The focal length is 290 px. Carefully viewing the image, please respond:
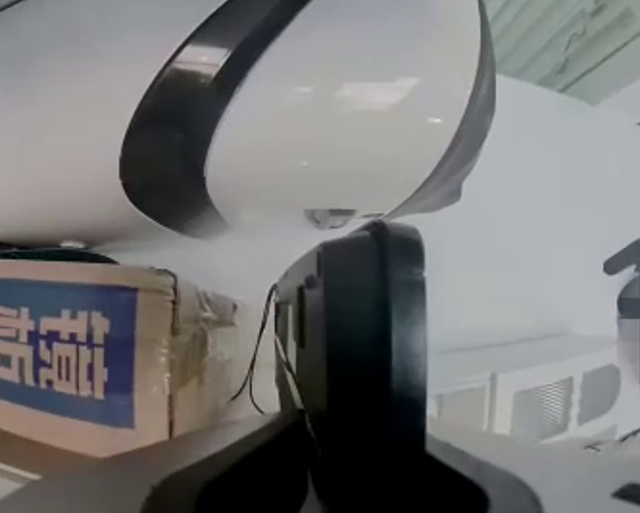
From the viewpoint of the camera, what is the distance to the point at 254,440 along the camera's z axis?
0.263 feet

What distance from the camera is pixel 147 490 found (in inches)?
2.02

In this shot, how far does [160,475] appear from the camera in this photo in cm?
5.8

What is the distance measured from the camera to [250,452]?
74 mm

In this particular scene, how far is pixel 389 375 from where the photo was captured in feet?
0.237

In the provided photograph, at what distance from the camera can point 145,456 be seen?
2.57 inches

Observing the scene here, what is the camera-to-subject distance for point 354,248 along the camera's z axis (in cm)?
8.0

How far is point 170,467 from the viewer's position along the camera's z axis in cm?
6.1

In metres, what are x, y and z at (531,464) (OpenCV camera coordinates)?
(0.054, 0.054, 0.054)

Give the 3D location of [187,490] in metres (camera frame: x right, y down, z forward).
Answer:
(-0.032, 0.055, 0.054)

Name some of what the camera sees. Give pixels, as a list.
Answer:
- blue label [16,352]
